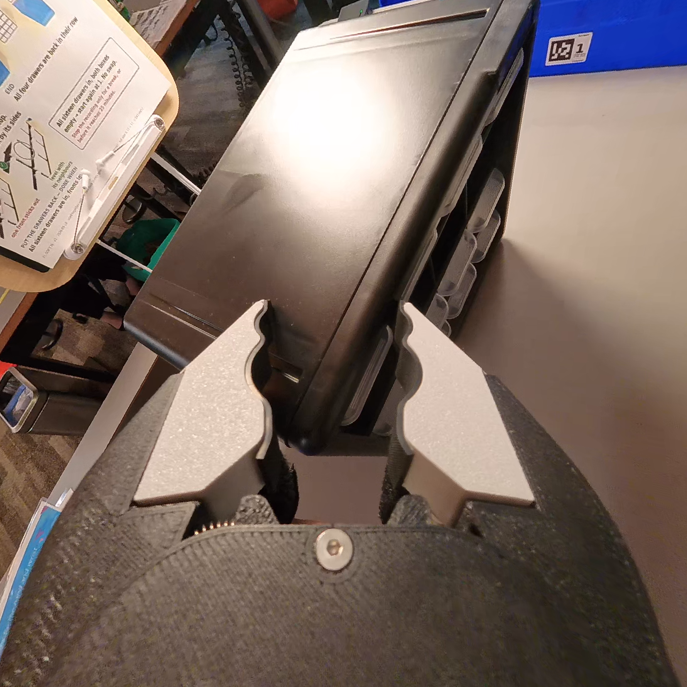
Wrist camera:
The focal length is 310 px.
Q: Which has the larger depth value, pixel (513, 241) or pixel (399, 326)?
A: Pixel (513, 241)
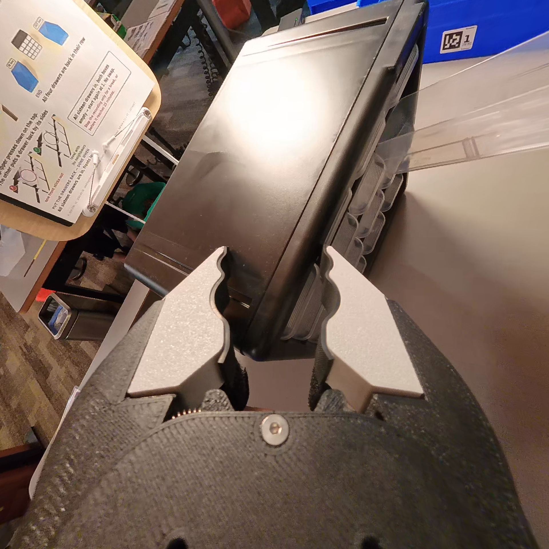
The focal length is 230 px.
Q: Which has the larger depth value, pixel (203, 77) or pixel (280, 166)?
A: Pixel (203, 77)
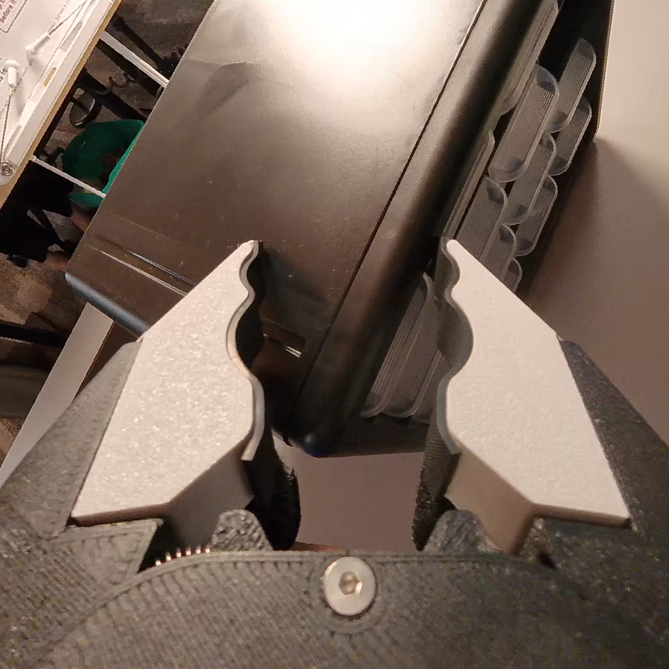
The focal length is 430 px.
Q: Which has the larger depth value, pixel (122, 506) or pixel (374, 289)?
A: Pixel (374, 289)
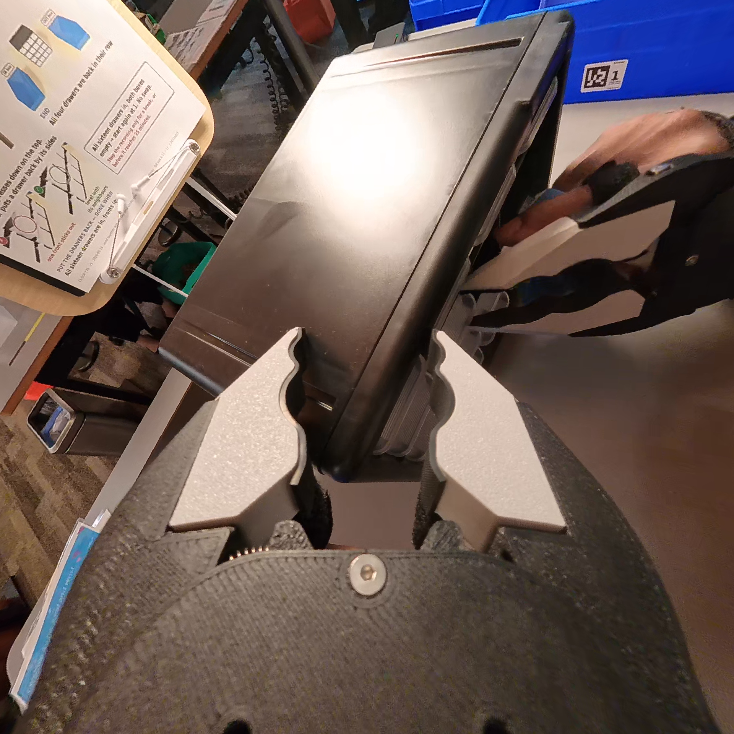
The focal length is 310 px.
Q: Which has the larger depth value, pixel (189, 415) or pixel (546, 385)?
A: Pixel (189, 415)
